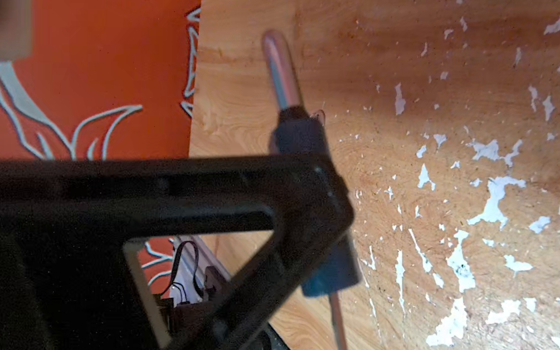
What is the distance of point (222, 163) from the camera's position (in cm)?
7.3

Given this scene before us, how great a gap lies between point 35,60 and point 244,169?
664 millimetres

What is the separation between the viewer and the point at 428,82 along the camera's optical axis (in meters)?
0.223

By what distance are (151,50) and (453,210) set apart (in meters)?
0.608

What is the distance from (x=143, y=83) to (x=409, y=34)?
1.790ft

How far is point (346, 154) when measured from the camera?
29.5 cm

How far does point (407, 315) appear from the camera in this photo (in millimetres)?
226

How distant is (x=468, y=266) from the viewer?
188 mm

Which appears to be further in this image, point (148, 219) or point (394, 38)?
point (394, 38)

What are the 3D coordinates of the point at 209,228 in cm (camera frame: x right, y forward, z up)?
(-1.3, 8.1, -1.0)

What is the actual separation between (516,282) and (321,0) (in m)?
0.269

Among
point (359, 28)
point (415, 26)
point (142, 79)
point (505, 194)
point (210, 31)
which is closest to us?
point (505, 194)

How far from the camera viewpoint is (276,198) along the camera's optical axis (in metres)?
0.073

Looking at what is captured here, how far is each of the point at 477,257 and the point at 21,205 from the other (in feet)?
0.619

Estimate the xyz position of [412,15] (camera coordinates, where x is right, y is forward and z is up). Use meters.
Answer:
(0.087, 0.239, 0.097)

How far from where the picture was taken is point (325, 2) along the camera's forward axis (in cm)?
33.2

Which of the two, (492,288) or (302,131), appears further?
(492,288)

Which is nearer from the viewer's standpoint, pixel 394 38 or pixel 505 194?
pixel 505 194

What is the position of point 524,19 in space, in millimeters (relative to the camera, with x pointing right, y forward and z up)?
(121, 170, 73)

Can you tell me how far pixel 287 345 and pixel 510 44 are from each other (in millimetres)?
308

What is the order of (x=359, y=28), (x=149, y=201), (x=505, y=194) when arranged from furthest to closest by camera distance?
(x=359, y=28) > (x=505, y=194) > (x=149, y=201)

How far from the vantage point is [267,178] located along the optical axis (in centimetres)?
7.4

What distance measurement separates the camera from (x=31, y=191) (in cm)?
7.0
